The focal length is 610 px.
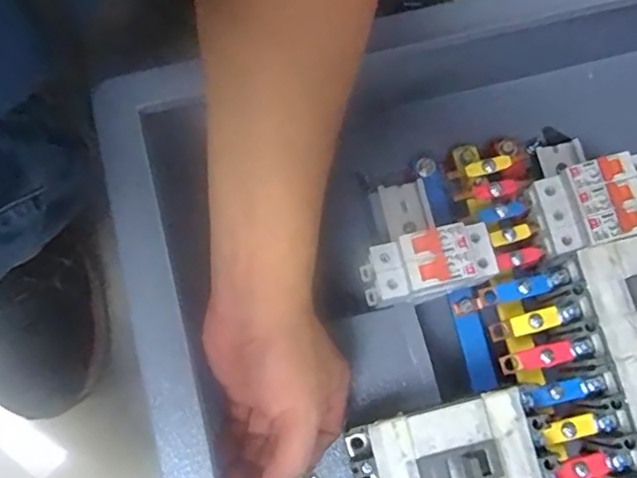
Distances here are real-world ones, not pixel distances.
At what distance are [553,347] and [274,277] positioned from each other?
209 mm

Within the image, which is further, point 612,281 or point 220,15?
point 612,281

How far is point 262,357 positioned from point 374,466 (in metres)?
0.107

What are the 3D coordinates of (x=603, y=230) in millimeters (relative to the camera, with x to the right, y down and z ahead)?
(186, -5, 386)

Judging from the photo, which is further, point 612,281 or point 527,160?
point 527,160

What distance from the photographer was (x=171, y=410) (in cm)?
35.9

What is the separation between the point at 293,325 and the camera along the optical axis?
0.335 metres

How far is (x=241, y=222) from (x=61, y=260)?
8.76 inches

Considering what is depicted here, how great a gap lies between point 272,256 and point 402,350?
16.4 cm

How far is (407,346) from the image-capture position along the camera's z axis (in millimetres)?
446

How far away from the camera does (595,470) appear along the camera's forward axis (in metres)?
0.397

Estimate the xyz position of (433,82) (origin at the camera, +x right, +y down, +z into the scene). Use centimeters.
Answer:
(11.0, -14.9, 57.7)

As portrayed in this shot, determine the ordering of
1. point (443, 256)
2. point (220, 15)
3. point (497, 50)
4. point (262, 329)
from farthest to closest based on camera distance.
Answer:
point (497, 50) > point (443, 256) > point (262, 329) > point (220, 15)

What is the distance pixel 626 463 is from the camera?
0.379 metres

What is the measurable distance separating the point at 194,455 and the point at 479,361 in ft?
0.725

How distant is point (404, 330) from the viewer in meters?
0.449

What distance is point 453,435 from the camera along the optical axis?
36.7 cm

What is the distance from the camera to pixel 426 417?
369 millimetres

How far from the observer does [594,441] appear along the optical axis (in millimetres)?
390

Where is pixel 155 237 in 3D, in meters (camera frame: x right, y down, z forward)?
(-0.098, -0.001, 0.377)

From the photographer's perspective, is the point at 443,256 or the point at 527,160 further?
the point at 527,160

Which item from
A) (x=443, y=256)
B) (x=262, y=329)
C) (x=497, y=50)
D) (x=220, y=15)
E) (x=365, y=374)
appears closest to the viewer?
(x=220, y=15)

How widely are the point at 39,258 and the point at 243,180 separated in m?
0.234
